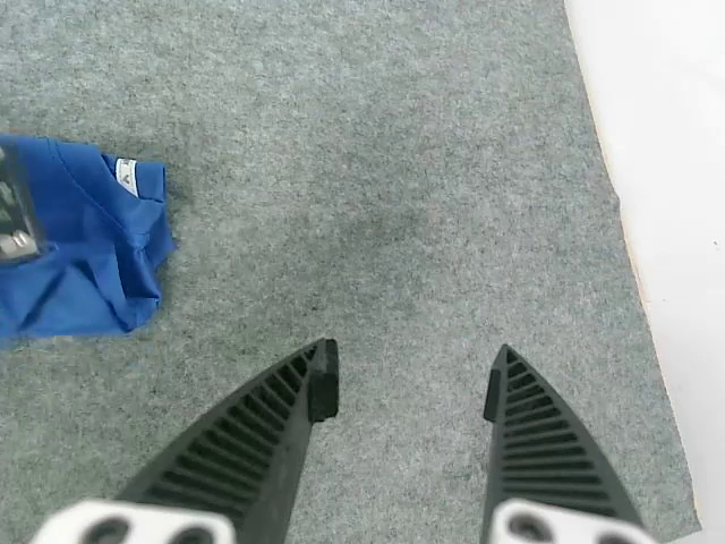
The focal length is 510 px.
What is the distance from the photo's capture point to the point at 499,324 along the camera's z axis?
0.402m

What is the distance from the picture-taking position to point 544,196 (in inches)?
17.56

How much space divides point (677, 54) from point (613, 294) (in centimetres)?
21.5

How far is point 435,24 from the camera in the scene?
44.0 cm

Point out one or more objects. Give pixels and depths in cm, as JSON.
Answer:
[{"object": "small white tag", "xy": [126, 173], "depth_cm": 30.3}]

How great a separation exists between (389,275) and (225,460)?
291 millimetres

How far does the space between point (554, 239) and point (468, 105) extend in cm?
13.5

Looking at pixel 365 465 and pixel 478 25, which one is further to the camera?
pixel 478 25

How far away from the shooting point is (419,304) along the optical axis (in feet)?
1.249

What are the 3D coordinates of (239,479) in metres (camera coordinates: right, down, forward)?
(-0.020, 0.036, 0.087)

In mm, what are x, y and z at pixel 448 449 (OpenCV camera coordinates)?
(63, 128, 364)

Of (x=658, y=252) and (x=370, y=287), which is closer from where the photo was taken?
(x=370, y=287)

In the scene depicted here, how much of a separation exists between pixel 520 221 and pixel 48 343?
35.0 cm

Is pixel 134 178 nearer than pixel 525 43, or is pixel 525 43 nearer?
pixel 134 178

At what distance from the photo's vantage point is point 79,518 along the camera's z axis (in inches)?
2.76

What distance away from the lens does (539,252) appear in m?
0.432

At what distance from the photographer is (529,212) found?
0.436 metres

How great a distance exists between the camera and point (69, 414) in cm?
28.9
